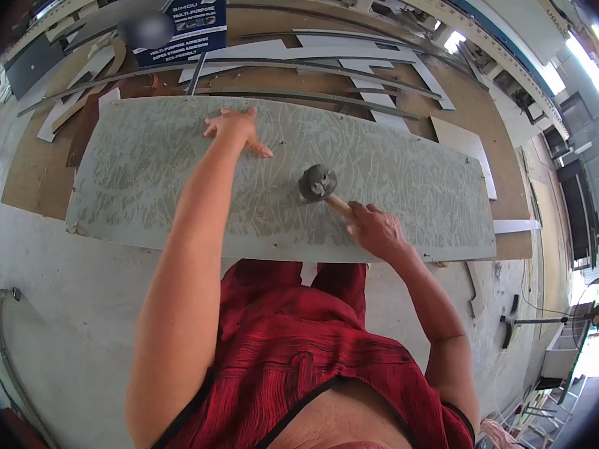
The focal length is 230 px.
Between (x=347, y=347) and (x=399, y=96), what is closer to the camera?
(x=347, y=347)

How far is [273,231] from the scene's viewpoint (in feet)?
1.373

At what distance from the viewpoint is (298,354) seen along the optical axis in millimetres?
214

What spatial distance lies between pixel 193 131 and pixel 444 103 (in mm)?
887

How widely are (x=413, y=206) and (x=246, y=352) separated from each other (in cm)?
48.4

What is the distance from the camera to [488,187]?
0.637 m

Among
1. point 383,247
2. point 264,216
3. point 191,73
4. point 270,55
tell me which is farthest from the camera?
point 270,55

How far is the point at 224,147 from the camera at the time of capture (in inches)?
12.24

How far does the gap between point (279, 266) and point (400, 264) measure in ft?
0.972

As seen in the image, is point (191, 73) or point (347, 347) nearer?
point (347, 347)

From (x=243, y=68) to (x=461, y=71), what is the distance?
1.266 m

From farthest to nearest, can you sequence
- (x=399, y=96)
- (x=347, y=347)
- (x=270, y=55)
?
(x=399, y=96) → (x=270, y=55) → (x=347, y=347)

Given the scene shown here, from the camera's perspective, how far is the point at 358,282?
59.2cm

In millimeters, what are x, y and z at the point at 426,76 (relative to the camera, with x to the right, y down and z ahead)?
(539, -613, 707)

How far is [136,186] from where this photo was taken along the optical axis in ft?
1.218

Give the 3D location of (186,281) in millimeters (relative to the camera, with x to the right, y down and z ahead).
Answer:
(-110, 57, 201)

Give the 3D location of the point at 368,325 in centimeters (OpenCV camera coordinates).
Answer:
(34.0, 50.2, 102.0)

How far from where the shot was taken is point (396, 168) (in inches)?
20.75

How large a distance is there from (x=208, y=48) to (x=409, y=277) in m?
0.804

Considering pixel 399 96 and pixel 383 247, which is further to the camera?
pixel 399 96

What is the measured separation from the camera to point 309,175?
366 mm

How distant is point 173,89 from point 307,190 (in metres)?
0.486

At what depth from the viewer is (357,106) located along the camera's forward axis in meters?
0.579
